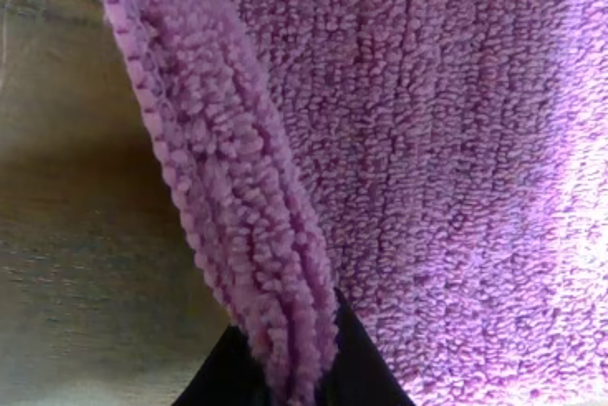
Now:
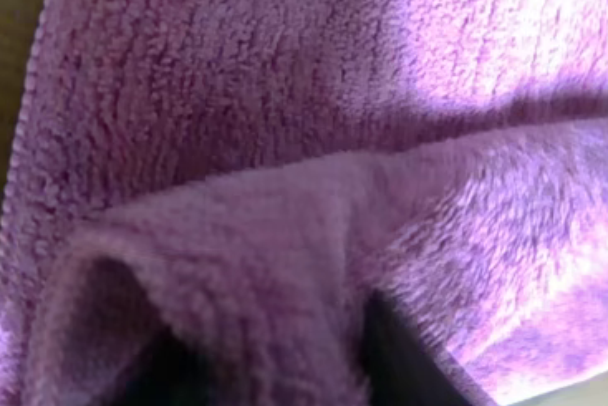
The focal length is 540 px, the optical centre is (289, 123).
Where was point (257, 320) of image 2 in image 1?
moved
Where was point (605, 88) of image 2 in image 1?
out of view
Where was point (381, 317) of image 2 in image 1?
on the gripper
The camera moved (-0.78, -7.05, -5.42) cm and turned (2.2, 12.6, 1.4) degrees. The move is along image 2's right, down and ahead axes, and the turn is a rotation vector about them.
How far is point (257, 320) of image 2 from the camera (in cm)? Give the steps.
Match in image 1: it moved, so can't triangulate
Depth ≈ 7.6 cm
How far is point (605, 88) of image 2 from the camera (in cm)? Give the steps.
Match in image 1: out of view, so can't triangulate
Depth ≈ 19.3 cm
